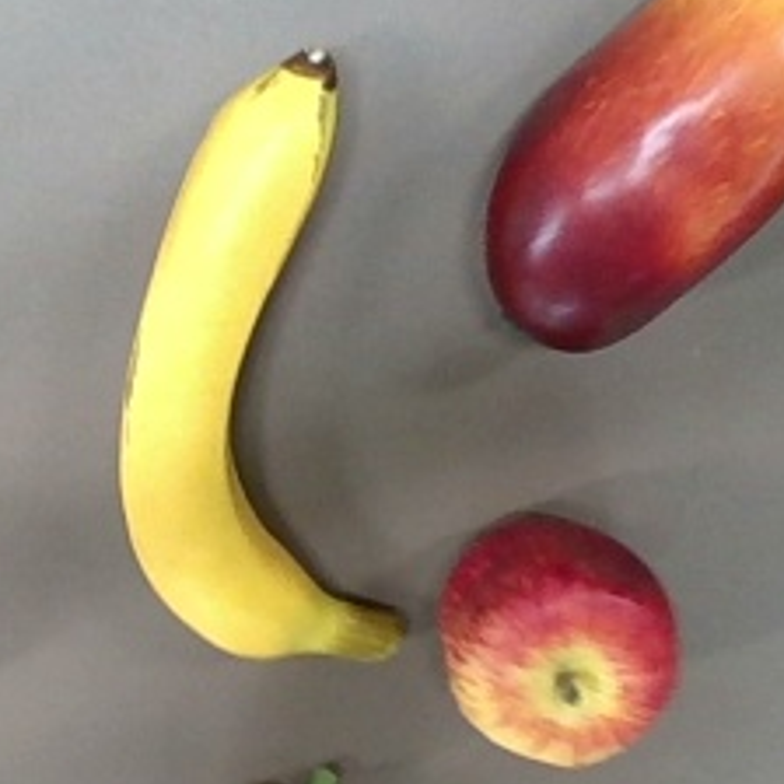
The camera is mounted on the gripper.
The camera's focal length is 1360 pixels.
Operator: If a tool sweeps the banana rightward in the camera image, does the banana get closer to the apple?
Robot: Yes.
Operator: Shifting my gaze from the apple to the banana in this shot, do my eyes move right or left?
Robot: Left.
